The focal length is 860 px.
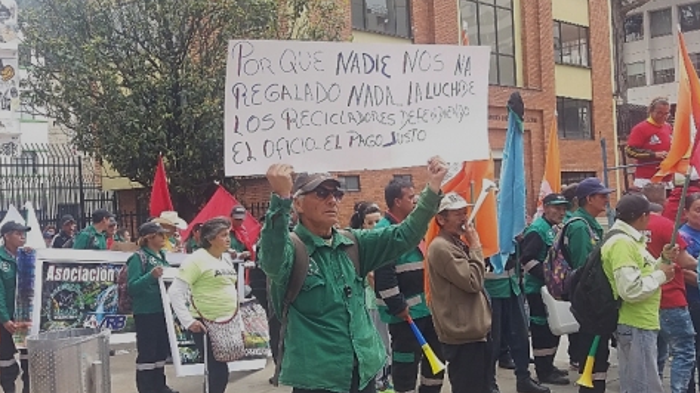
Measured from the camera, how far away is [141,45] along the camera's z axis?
15254 millimetres

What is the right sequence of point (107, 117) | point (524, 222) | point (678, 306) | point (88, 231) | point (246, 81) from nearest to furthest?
point (246, 81), point (678, 306), point (524, 222), point (88, 231), point (107, 117)

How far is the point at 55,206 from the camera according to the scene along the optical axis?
753 inches

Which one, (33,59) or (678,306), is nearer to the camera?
(678,306)

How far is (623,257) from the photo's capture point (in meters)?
5.67

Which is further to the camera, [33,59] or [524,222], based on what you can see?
[33,59]

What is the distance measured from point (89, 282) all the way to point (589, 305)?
5843 mm

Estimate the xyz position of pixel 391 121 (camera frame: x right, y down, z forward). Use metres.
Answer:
(0.25, -0.46, 5.23)

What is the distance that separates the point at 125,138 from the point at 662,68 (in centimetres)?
3873

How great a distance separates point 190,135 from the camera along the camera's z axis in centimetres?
1508

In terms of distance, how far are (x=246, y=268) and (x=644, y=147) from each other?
496 centimetres

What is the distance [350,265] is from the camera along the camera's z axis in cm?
417

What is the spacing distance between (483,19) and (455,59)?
68.5 ft

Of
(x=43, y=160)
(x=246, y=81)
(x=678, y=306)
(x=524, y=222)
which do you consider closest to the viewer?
(x=246, y=81)

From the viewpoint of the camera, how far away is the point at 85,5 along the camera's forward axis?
50.3 feet

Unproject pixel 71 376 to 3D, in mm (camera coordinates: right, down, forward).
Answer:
(-1638, 1061, 5113)

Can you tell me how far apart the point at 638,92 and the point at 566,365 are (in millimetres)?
40920

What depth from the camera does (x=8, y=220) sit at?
10575 millimetres

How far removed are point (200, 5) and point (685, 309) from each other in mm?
10366

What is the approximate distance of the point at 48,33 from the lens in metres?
15.4

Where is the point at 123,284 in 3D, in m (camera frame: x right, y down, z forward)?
(-2.37, 0.92, 9.08)

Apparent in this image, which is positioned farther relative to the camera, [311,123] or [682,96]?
[682,96]

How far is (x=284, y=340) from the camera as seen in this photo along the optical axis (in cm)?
411
